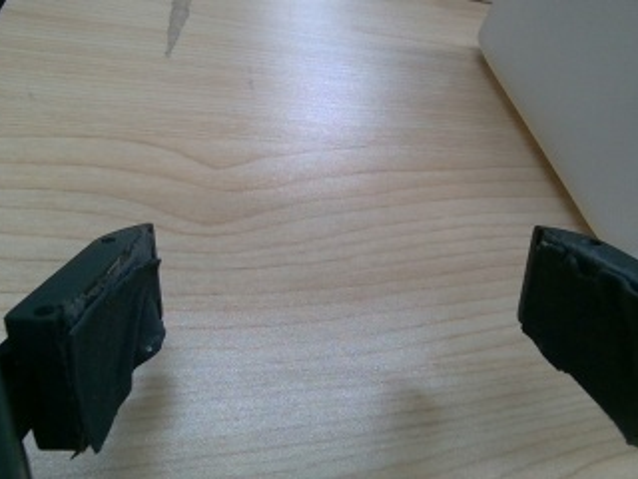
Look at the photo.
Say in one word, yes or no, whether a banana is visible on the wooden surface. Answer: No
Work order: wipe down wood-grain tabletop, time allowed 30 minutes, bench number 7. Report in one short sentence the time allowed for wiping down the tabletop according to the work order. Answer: The time allowed is 30 minutes.
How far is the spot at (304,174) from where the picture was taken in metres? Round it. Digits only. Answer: 0.19
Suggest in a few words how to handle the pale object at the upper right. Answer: Grip its edge gently and firmly.
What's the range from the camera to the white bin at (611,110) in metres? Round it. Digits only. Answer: 0.19
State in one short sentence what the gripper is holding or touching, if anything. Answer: The gripper is not holding anything.
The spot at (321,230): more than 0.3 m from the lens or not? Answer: no
